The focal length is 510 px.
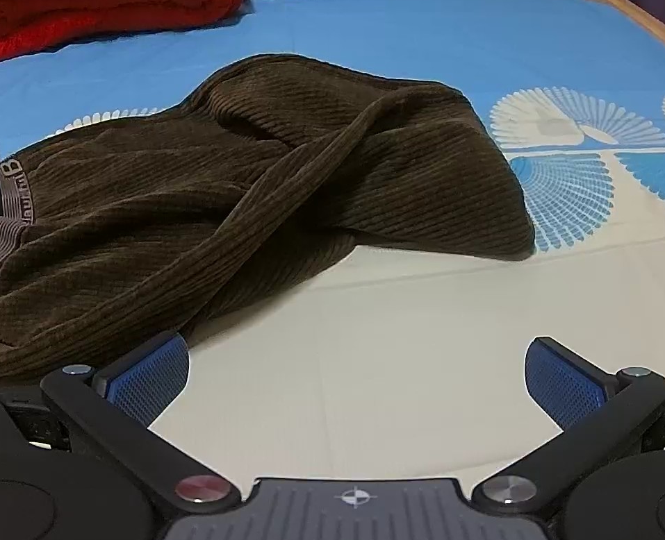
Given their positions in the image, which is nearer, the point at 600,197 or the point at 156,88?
the point at 600,197

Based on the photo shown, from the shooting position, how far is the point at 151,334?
0.36 meters

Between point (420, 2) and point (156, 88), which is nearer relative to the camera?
point (156, 88)

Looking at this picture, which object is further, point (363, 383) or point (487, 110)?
point (487, 110)

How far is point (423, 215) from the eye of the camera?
442 mm

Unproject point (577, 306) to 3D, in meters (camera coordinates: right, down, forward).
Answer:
(0.208, 0.035, 0.412)

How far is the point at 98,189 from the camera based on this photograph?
49.5 centimetres

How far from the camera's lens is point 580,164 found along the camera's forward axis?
55.3cm

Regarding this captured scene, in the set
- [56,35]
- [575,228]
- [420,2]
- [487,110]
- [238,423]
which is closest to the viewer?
[238,423]

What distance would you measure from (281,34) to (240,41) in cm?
7.1

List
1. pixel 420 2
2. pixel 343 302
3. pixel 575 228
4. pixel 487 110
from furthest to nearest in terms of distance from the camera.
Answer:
pixel 420 2
pixel 487 110
pixel 575 228
pixel 343 302

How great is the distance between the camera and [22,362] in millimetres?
318

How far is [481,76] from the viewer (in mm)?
701

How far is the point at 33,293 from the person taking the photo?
0.39 metres

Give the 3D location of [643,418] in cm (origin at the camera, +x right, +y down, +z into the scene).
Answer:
(4.9, 2.5, 7.0)

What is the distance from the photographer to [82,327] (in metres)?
0.34

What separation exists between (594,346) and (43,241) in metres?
0.47

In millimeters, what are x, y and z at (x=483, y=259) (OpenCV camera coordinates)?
(134, -8, 451)

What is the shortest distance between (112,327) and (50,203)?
22.9 centimetres

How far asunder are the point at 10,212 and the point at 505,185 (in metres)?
0.49

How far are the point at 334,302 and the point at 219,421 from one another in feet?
0.44

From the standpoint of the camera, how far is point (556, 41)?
803 millimetres

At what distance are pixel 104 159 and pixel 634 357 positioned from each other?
0.55 m
